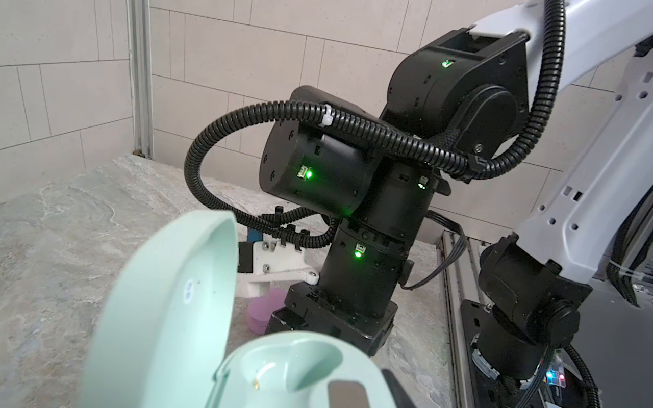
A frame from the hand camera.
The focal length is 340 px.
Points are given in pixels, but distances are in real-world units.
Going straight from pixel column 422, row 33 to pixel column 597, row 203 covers 15 inches.
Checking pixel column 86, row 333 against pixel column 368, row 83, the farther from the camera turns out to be pixel column 368, row 83.
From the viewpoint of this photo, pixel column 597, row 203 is 13 inches away.
